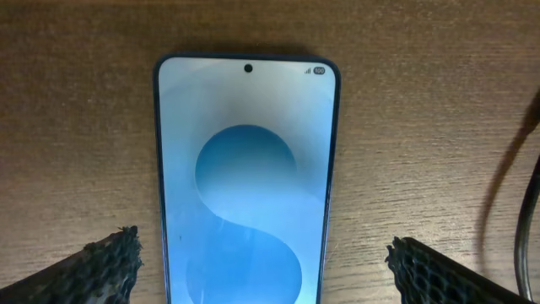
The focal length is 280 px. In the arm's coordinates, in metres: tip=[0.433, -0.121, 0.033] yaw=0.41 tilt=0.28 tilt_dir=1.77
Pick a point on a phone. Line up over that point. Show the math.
Phone: pixel (246, 106)
Going straight down, the gripper lands at: (264, 212)
Offset right in the image ≈ -0.008 m
Offset up in the image ≈ 0.048 m
Image right, in the arm's axes = (cos(yaw), sin(yaw)) = (cos(0.41), sin(0.41)) = (0.917, 0.399)
Image up, in the arm's axes = (-sin(yaw), cos(yaw)) = (-0.399, 0.917)
Move = offset right × image right + offset up × image up = -0.008 × (0.917, 0.399) + 0.048 × (-0.399, 0.917) = (-0.026, 0.041) m
Target = tip + move = (0.433, -0.121) + (-0.026, 0.041) = (0.407, -0.080) m
Distance to move = √((-0.026)² + 0.041²) = 0.049 m
Already lined up (within 0.02 m)? 0.049 ≥ 0.02, so no
